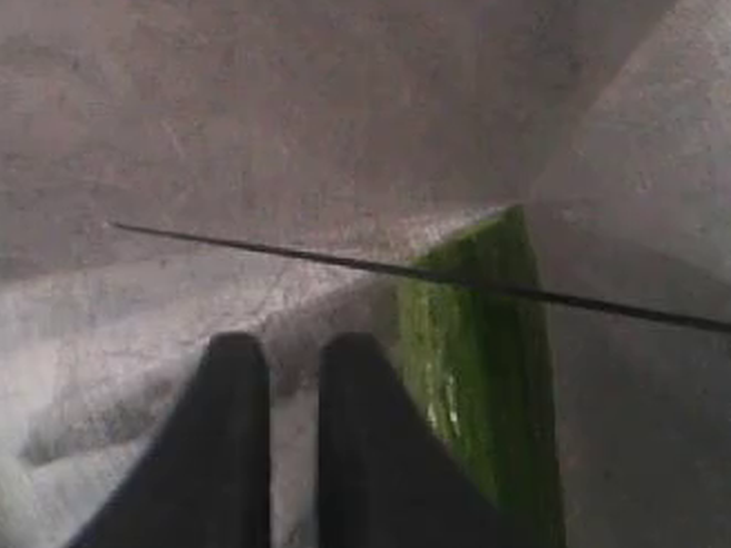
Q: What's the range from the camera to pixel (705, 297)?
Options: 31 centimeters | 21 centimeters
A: 21 centimeters
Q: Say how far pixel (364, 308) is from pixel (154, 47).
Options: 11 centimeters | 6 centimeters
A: 6 centimeters
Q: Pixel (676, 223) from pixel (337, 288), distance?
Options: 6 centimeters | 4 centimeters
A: 6 centimeters
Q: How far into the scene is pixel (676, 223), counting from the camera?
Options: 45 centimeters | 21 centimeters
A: 21 centimeters
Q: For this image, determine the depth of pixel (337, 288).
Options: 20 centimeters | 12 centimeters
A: 20 centimeters
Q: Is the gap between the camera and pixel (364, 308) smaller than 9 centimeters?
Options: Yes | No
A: No
